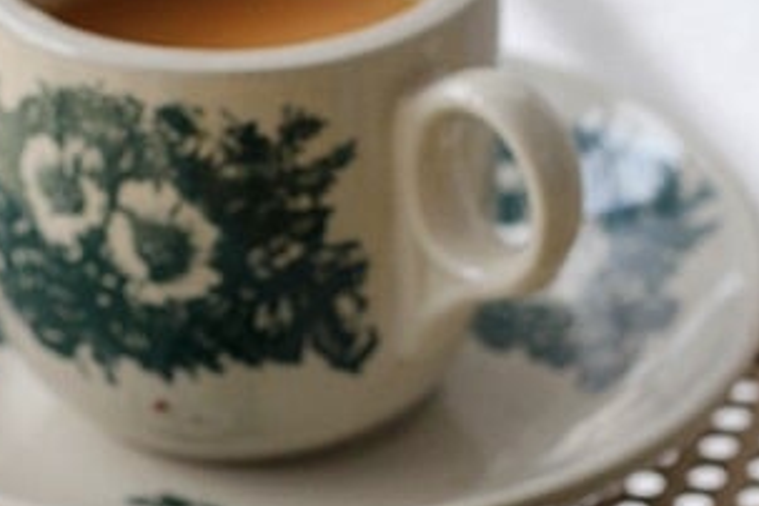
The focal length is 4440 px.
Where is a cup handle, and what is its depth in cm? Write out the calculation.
Location: (467, 194)
Opposite edges: (474, 68), (494, 296)
Size in pixels = sqrt((494 - 474)^2 + (296 - 68)^2) = 229 px
Physical size ≈ 3.1 cm
Depth = focal length * physical size / size in pixels = 4440 * 3.1 / 229 = 60.1 cm
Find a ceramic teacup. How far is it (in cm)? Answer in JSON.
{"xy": [249, 136], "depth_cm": 59.1}
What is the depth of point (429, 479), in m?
0.617
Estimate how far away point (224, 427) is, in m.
0.613
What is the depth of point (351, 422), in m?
0.616
